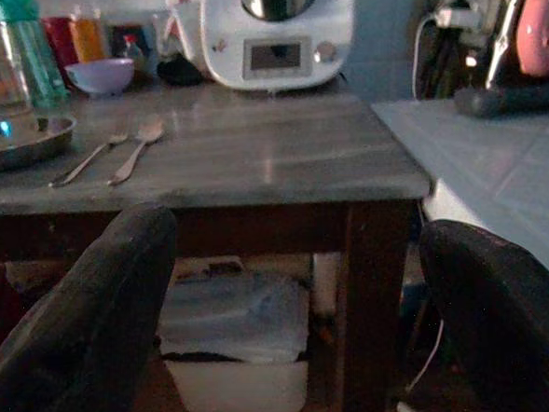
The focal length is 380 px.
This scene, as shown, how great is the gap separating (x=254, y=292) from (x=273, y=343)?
138mm

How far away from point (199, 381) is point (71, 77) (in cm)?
70.6

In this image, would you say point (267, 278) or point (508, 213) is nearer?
point (508, 213)

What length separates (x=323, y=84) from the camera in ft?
2.52

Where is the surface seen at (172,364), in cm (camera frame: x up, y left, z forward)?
(-34.1, 21.7, 81.8)

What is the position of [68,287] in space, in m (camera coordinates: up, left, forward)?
(-0.014, 0.035, 0.065)

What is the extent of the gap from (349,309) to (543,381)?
1.243 feet

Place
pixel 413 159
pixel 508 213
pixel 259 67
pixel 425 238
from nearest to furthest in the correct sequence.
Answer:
pixel 425 238 → pixel 508 213 → pixel 413 159 → pixel 259 67

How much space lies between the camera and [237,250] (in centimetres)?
38.5

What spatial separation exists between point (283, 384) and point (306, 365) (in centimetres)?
7.6

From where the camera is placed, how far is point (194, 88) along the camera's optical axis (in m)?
0.84

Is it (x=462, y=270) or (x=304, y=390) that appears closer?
(x=462, y=270)

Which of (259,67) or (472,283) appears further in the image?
(259,67)

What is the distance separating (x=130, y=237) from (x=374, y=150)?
371 millimetres

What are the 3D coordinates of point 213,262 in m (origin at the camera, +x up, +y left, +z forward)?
(-0.137, 0.146, 0.928)

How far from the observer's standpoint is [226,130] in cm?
51.4

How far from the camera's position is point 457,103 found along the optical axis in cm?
53.4

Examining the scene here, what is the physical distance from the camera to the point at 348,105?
612mm

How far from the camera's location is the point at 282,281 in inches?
36.09

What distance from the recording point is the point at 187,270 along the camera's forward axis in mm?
940

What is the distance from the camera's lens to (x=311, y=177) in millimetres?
360

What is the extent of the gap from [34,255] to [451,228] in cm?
41.2

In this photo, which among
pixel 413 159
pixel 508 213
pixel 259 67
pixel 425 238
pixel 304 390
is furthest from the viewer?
pixel 304 390
